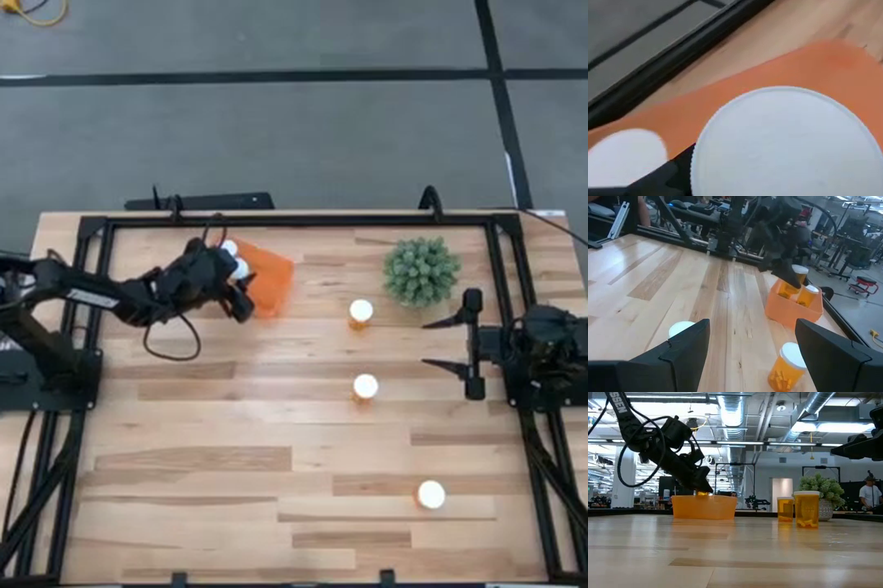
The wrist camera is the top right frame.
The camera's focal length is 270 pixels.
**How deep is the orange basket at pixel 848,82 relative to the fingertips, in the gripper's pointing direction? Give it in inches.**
Approx. 2.2 in.

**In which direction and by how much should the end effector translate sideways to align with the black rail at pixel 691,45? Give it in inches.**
Left: 2.8 in.

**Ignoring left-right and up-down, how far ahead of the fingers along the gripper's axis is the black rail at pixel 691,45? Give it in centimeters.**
Approx. 17.3 cm.

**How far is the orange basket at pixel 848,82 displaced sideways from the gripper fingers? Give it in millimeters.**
Right: 48 mm.

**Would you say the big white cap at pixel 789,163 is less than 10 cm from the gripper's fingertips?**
Yes.

